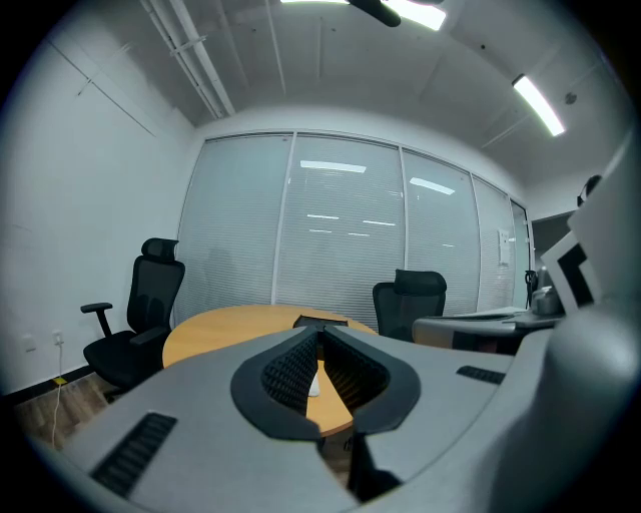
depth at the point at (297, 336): 9.1 cm.
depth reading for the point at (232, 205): 119.4 cm.
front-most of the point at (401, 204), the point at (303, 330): The point at (303, 330).
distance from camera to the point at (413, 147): 128.5 cm.
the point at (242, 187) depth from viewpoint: 120.9 cm.
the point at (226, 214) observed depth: 118.6 cm.
